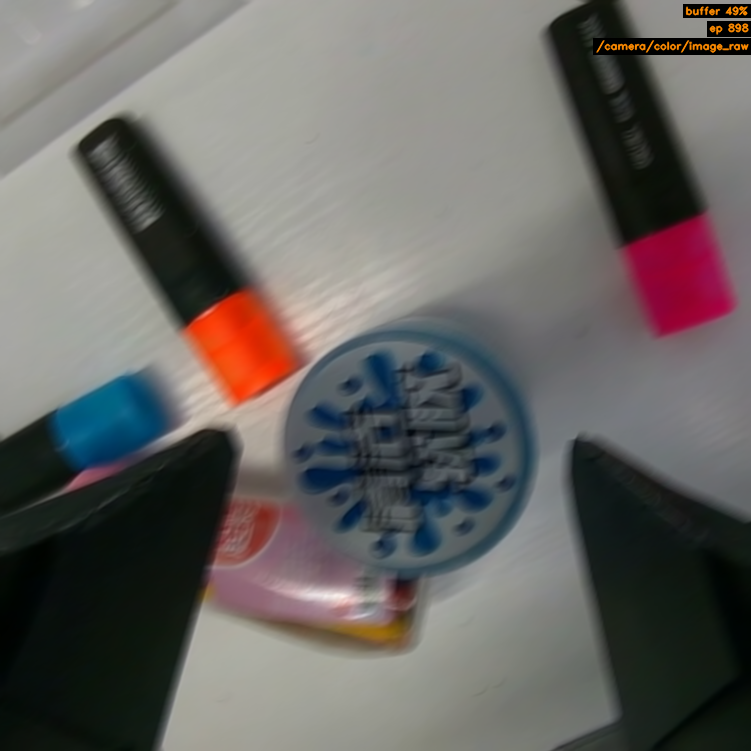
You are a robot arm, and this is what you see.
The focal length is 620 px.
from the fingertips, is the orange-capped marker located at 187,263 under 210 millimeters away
yes

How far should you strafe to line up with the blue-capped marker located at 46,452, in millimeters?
130 left

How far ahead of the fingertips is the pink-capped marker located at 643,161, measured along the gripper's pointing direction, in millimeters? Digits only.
88

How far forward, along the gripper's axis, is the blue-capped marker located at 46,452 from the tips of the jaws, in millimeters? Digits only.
37

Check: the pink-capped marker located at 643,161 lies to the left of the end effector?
no

